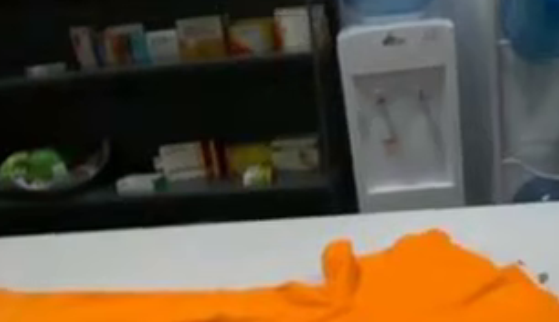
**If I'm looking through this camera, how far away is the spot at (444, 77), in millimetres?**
Its depth is about 1507mm.

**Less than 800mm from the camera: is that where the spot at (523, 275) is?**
yes

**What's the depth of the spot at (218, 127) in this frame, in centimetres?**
Close to 208.2cm.

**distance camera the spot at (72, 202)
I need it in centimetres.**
The spot at (72, 202) sits about 197.0cm away.

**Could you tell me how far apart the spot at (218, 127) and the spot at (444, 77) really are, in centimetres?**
About 85.1cm.

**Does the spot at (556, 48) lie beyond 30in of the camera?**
yes

